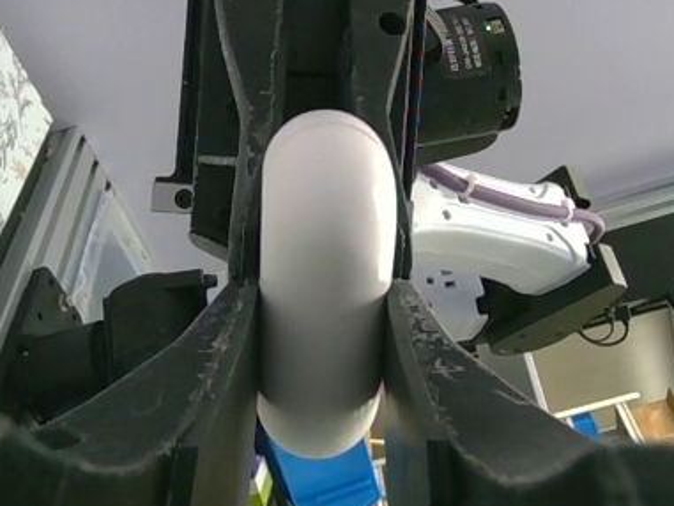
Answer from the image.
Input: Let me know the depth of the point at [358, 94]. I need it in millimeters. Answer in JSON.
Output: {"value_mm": 182}
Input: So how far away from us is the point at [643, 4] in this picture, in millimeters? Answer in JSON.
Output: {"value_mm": 749}
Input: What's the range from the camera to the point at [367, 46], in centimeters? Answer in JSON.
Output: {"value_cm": 19.2}
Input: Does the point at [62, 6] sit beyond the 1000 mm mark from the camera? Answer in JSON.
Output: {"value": false}
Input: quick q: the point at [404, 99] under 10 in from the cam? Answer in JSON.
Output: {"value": true}
